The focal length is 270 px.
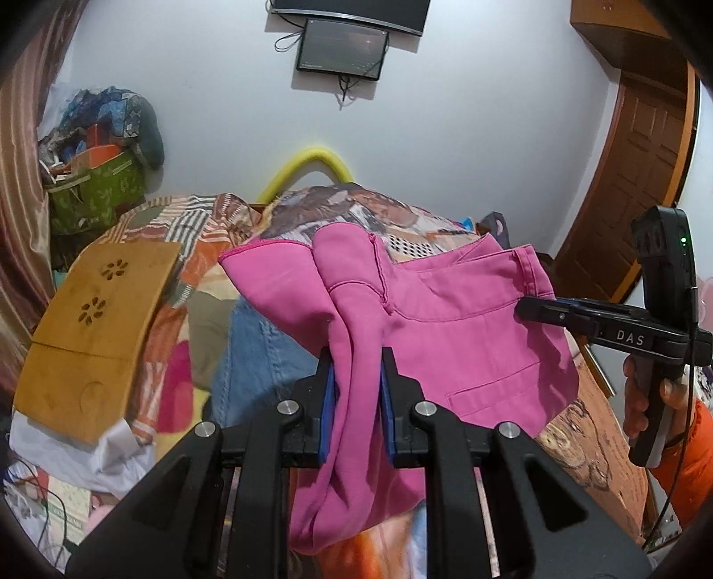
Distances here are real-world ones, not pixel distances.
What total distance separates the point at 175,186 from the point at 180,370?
1344 millimetres

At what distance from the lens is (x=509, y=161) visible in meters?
1.421

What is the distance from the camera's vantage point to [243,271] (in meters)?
0.123

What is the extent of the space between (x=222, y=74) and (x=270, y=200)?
0.749 meters

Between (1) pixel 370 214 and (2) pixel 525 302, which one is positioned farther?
(1) pixel 370 214

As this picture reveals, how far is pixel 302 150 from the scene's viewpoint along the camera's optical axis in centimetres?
123.8

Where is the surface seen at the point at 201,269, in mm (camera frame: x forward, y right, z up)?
(623, -401, 46)

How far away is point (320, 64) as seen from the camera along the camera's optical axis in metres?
0.909

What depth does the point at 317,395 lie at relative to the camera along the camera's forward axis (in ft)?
0.279

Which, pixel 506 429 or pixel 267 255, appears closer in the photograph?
pixel 506 429

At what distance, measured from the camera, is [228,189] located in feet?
4.218

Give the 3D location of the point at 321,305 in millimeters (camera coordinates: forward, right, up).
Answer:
(113, -15, -8)

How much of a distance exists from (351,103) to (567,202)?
1.854 meters

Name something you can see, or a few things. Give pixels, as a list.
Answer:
- pink pants [446, 330]
- wooden board [98, 330]

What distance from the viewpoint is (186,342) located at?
1.156 ft

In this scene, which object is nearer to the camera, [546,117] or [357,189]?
[357,189]

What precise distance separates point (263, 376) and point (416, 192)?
57.57 inches

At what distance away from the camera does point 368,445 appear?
0.289 ft
